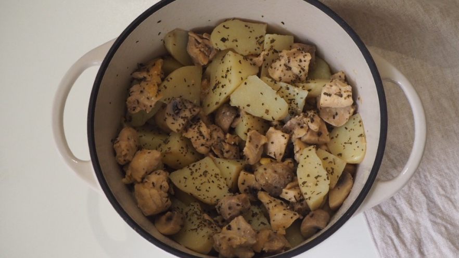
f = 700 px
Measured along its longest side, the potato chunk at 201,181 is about 2.0 in.
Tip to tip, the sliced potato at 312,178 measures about 2.0 in.
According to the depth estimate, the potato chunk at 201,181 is 23.1 in from the camera.
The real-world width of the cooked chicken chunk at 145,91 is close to 1.0 in.
